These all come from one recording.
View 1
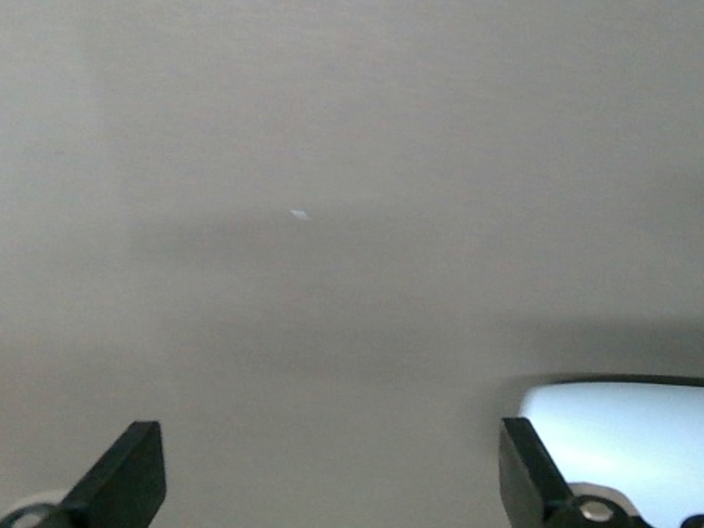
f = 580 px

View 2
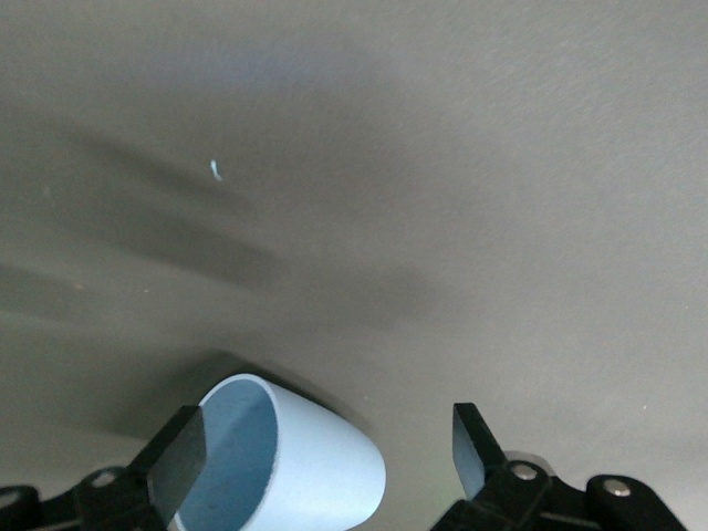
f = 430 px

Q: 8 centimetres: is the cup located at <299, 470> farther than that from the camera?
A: Yes
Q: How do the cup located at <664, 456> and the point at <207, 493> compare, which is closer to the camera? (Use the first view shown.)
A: The cup located at <664, 456>
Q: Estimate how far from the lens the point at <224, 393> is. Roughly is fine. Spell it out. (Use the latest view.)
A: Twenty-two centimetres
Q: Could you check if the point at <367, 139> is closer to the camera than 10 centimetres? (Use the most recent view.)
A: No
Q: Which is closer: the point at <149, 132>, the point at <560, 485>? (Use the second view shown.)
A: The point at <560, 485>
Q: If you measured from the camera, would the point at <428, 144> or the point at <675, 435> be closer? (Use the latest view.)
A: The point at <428, 144>
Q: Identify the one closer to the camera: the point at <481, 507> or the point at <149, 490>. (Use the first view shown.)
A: The point at <149, 490>
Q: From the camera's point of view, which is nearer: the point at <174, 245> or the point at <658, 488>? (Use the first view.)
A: The point at <658, 488>
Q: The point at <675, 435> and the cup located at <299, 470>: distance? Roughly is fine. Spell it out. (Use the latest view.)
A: Forty-seven centimetres
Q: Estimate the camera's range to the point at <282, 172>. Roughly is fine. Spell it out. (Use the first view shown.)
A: Thirty-four centimetres
